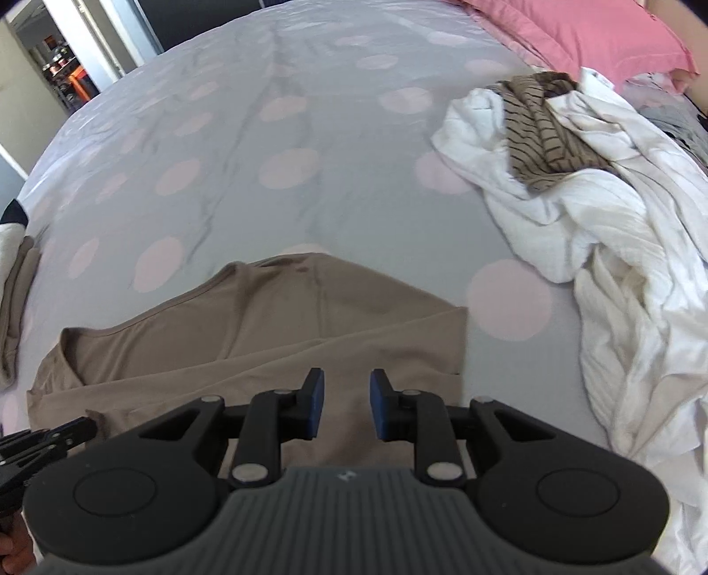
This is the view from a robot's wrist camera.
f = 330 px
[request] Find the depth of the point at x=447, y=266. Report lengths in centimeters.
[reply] About 25.9 centimeters from the camera.
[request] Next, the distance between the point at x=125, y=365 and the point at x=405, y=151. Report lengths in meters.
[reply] About 0.364 meters apart.
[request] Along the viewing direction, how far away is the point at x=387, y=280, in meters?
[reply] 0.253 meters, roughly.
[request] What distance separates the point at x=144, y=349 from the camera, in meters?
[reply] 0.271 meters from the camera.
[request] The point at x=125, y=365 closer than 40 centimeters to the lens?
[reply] yes
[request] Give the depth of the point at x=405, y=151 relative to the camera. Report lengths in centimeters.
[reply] The depth is 33.0 centimeters.
